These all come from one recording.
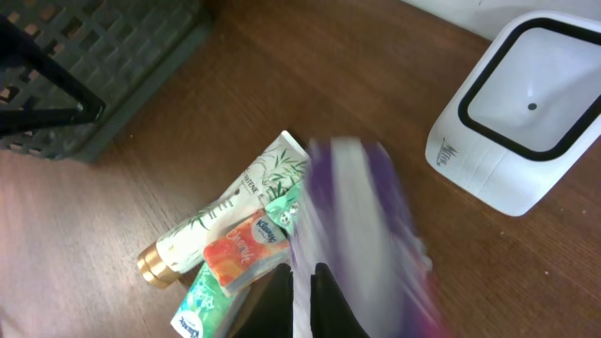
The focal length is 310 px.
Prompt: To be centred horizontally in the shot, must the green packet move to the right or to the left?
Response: Right

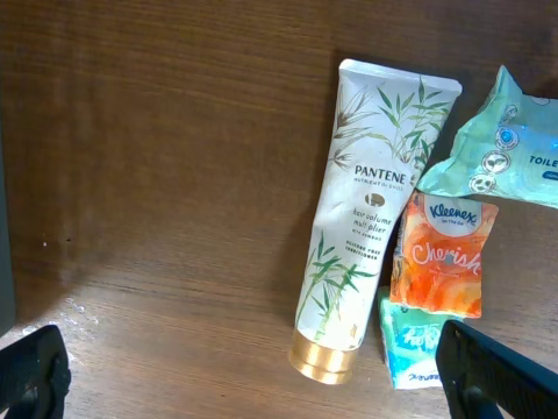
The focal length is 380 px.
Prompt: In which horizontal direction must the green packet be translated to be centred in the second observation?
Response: Left

